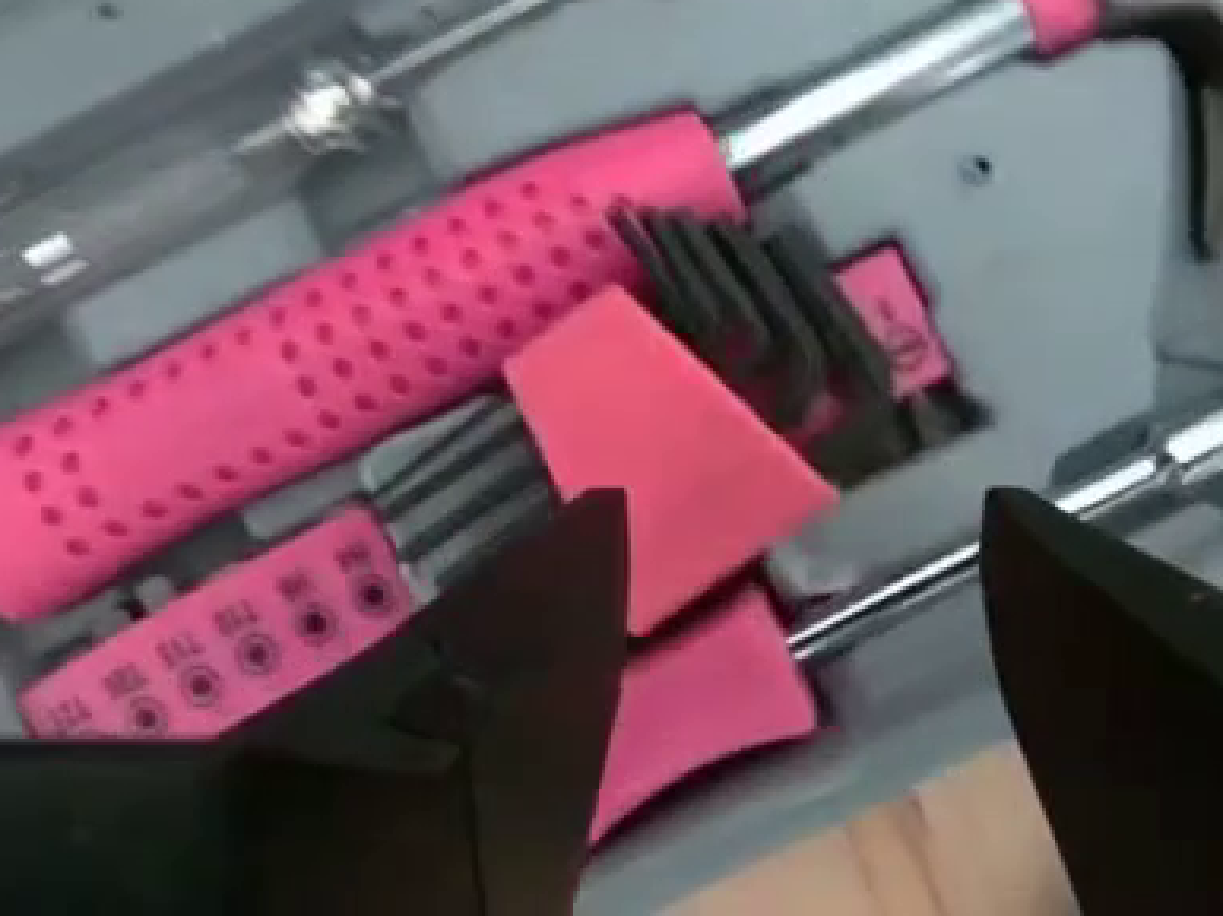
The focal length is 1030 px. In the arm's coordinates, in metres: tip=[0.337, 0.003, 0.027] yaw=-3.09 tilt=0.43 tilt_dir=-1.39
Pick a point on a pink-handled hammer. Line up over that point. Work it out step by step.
Pink-handled hammer: pixel (480, 299)
Spot straight below the gripper: (799, 516)
Error right in the picture ≈ -0.040 m
Error up in the picture ≈ 0.026 m
Picture right, in the arm's axes = (cos(yaw), sin(yaw)) = (cos(-3.09), sin(-3.09)) = (-0.999, -0.052)
Picture up, in the arm's axes = (-sin(yaw), cos(yaw)) = (0.052, -0.999)
Move = error right * picture right + error up * picture up = -0.040 * (-0.999, -0.052) + 0.026 * (0.052, -0.999) = (0.041, -0.024) m
Goal = tip + move = (0.337, 0.003) + (0.041, -0.024) = (0.378, -0.021) m
Length of the move = sqrt(0.041^2 + (-0.024)^2) = 0.048 m
Lined up already (within 0.02 m)? 0.048 >= 0.02, so no
